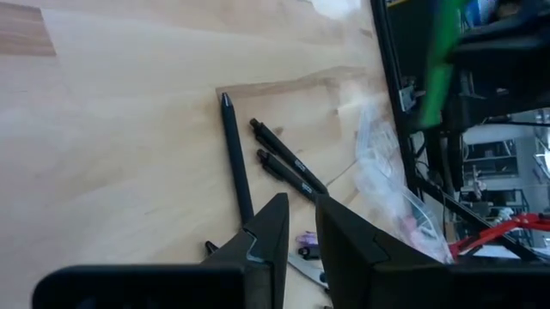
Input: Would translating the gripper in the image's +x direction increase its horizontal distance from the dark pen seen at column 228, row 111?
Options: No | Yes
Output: Yes
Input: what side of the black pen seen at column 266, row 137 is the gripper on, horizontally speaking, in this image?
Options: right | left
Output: right
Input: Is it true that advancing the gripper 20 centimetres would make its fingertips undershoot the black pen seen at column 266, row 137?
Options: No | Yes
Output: No
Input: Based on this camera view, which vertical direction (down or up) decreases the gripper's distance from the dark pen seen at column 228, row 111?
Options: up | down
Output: up
